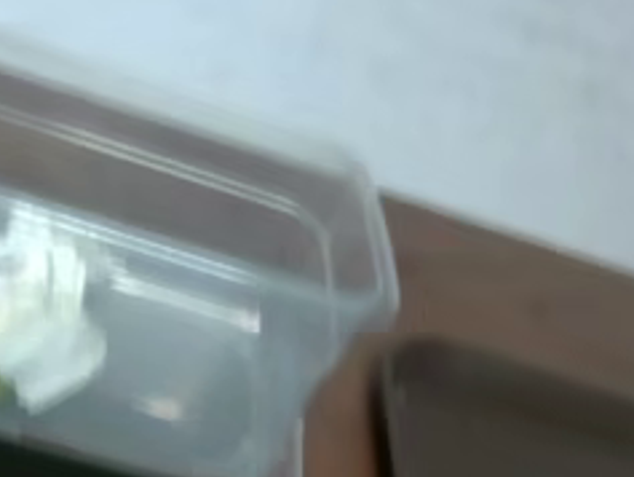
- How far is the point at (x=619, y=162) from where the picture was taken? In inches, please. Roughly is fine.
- 26 in.
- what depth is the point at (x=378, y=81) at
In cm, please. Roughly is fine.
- 62 cm.
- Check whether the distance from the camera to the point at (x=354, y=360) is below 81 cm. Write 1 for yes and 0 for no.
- 1
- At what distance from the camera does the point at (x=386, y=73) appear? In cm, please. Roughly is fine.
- 62 cm.
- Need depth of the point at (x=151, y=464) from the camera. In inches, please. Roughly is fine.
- 13 in.
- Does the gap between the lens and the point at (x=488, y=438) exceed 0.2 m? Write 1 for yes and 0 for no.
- 1
